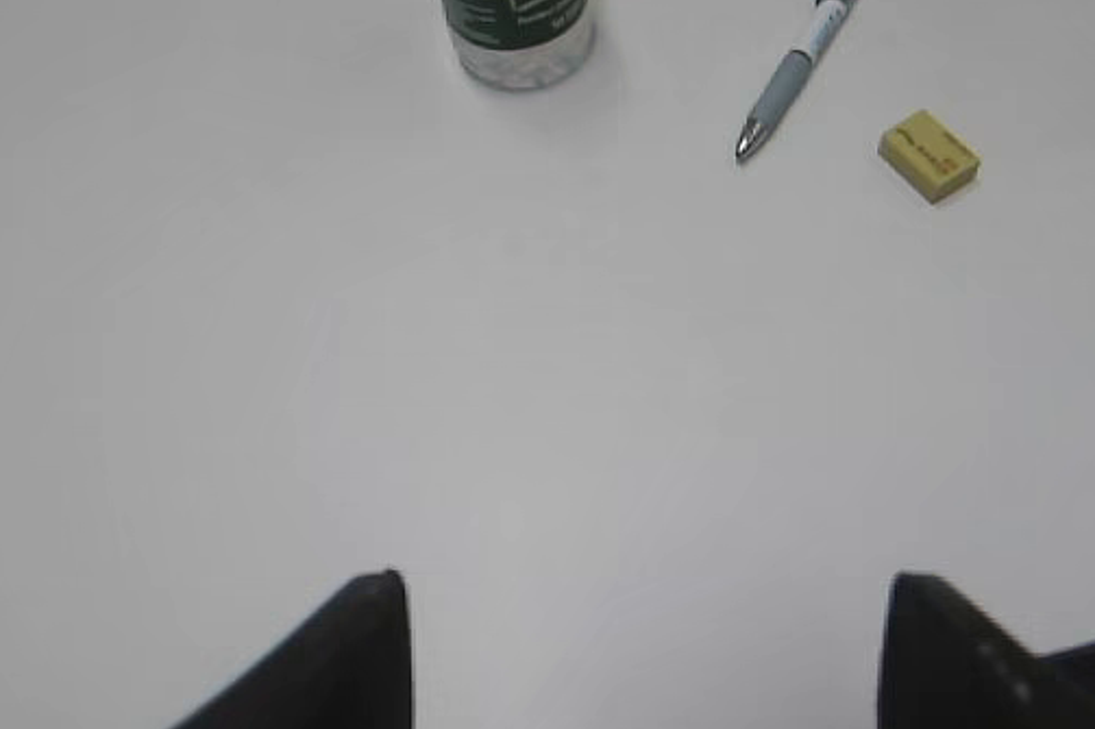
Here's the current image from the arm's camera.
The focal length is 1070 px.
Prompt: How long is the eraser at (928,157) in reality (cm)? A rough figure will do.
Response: ~3 cm.

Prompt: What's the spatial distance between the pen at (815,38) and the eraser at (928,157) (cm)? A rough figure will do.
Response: ~7 cm.

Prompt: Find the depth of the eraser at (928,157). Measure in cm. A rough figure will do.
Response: ~40 cm.

